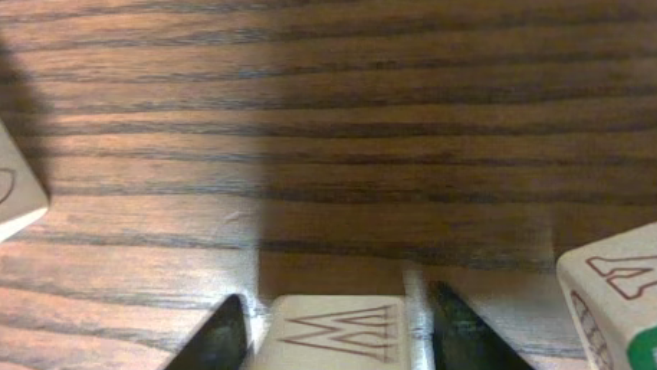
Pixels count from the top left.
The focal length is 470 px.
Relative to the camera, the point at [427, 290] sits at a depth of 10 centimetres.
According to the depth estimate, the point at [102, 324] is 12 centimetres from the camera.
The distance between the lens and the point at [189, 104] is 10 centimetres.
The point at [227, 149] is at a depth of 10 centimetres.
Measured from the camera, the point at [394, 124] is 10 centimetres away.
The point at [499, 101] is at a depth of 9 centimetres.
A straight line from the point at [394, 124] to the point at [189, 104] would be 4 centimetres long.
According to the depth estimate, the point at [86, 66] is 10 centimetres from the camera.
